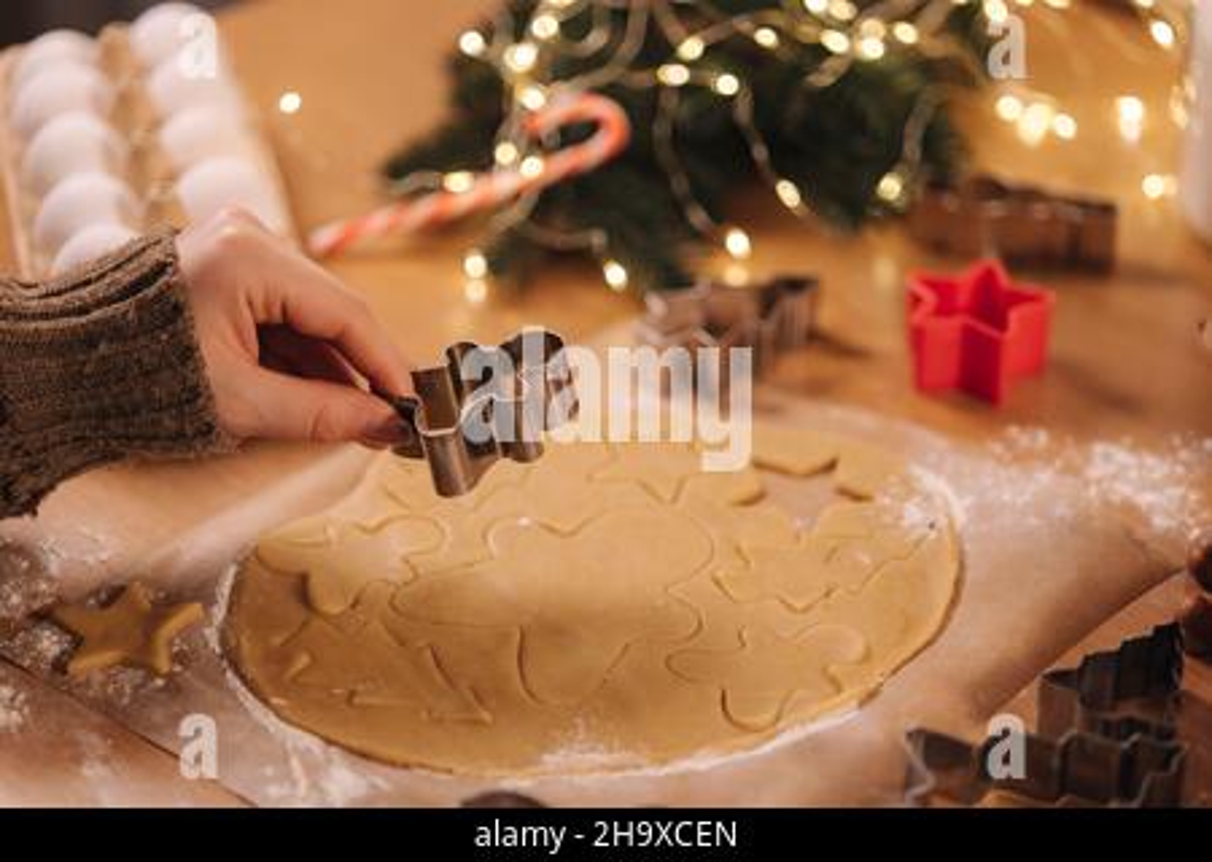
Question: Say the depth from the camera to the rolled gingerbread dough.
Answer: Roughly 1.13 m

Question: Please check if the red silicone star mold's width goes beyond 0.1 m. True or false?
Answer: False

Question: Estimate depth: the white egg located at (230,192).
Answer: Roughly 1.30 m

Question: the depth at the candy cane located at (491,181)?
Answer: Roughly 1.38 m

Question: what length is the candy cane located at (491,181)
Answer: Roughly 0.16 m

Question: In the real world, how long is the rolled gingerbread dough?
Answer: Roughly 0.29 m

